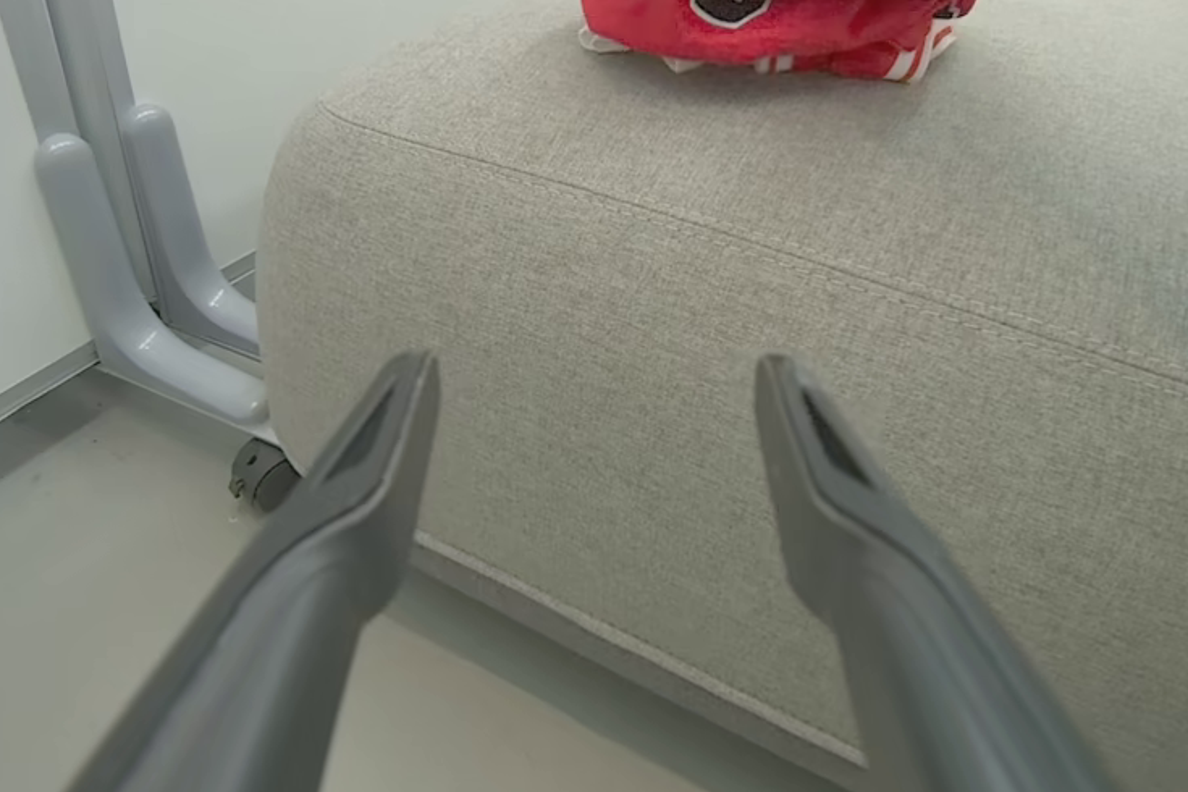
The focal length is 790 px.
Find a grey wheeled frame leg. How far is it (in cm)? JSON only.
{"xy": [144, 351], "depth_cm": 55.7}
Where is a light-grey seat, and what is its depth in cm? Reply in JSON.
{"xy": [1064, 254], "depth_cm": 27.2}
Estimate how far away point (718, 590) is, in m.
0.329
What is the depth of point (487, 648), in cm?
48.1
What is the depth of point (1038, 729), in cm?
6.2
